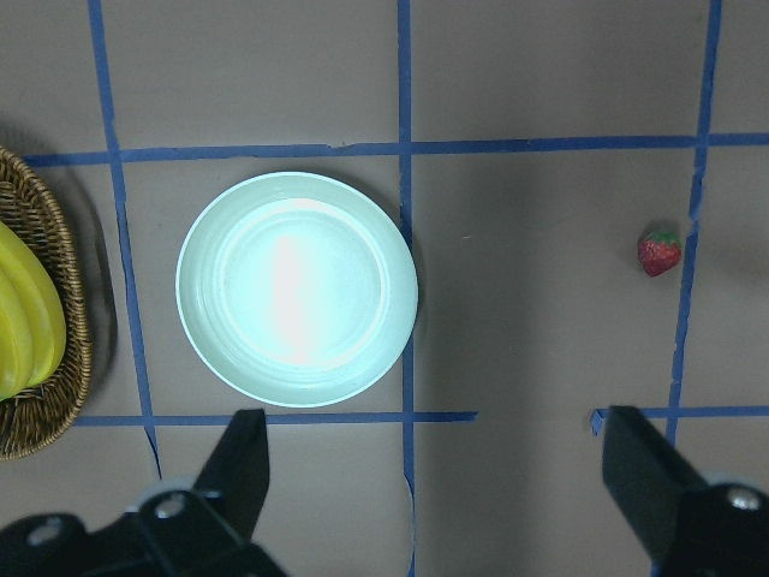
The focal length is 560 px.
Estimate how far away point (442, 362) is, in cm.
49.4
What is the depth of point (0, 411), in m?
0.49
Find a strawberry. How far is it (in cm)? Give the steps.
Location: (661, 247)
Opposite edges: (650, 233), (668, 270)
Span in the image = √((668 − 650)² + (270 − 233)²) = 41 px
Actual span ≈ 3.2 cm
Distance from the camera = focal length × actual span ÷ span in the image = 560 × 3.2 ÷ 41 = 43.7 cm
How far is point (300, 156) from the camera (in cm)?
45.3
